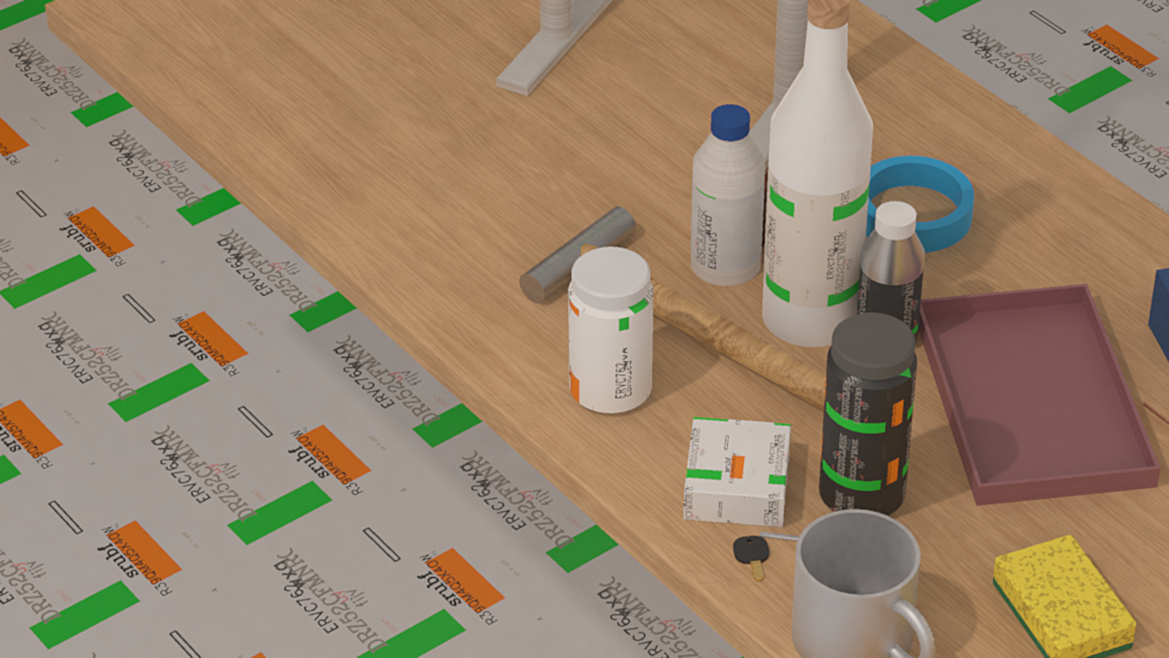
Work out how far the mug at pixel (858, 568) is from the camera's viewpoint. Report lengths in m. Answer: 2.2
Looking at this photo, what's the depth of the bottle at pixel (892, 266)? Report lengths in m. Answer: 2.4
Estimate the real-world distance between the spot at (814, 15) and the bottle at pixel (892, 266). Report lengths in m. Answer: 0.2
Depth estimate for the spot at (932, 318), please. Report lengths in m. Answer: 2.5
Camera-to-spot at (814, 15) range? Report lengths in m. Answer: 2.3
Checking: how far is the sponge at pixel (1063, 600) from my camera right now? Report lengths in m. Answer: 2.2
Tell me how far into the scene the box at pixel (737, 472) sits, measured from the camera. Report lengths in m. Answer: 2.3
